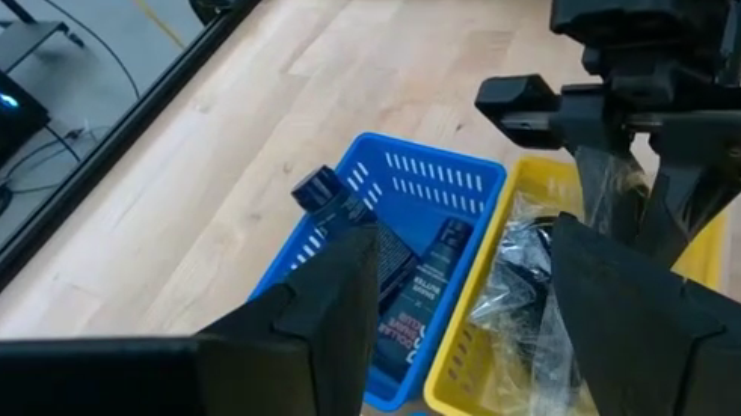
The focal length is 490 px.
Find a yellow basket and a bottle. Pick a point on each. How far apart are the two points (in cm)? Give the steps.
Yellow basket: at (459, 388), depth ≈ 25.4 cm
Bottle: at (405, 320), depth ≈ 29.8 cm
Offset across the image ≈ 3.6 cm
Depth offset = 29.8 - 25.4 = 4.4 cm
Distance = sqrt(offset across the image^2 + depth offset^2) = sqrt(3.6^2 + 4.4^2) = 5.7 cm
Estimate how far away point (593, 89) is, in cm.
21.7
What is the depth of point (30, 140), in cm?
212.0
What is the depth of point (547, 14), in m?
0.47
